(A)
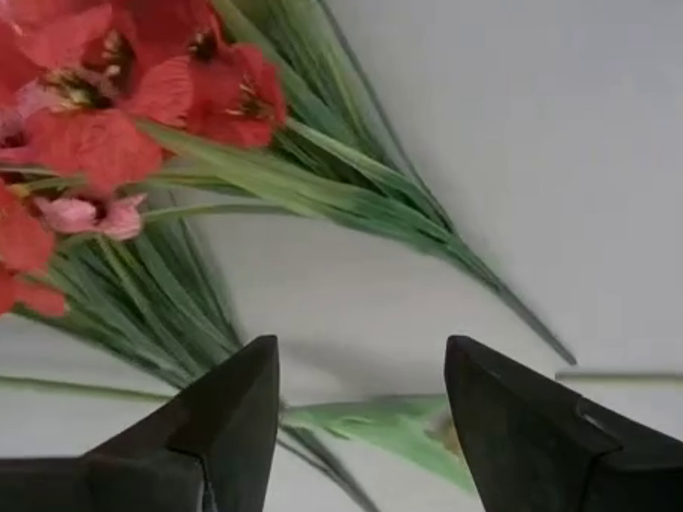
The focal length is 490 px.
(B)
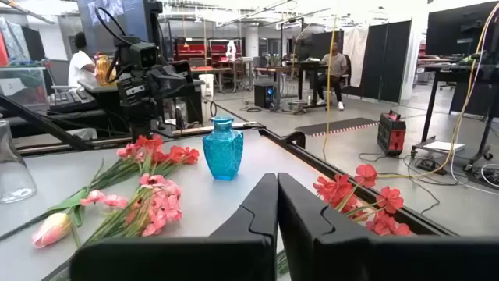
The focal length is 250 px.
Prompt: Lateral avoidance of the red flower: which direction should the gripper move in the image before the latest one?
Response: right

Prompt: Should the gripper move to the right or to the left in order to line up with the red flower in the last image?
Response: right

